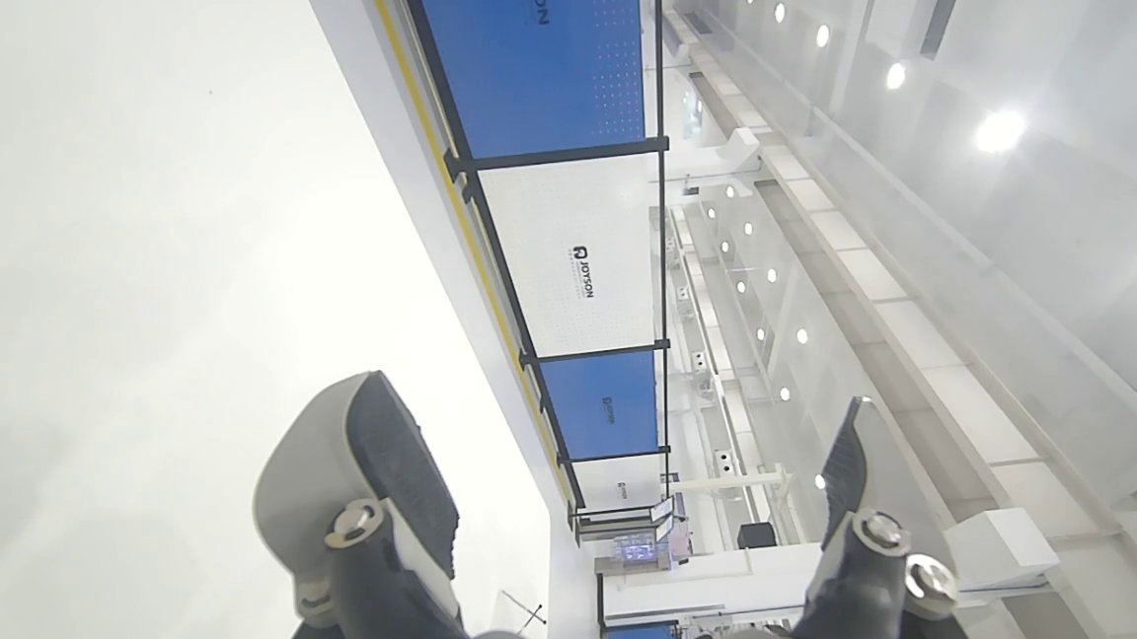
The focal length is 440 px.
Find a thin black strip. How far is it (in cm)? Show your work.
Position in the image: (646, 146)
Edges: (458, 167), (669, 143)
Size in the image = sqrt((669 - 458)^2 + (167 - 143)^2) = 212 px
Actual size ≈ 106.1 cm
Distance = focal length * actual size / size in the image = 440 * 106.1 / 212 = 220.2 cm
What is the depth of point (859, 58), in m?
5.265
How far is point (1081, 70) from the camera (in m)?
3.185
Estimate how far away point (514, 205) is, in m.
2.317
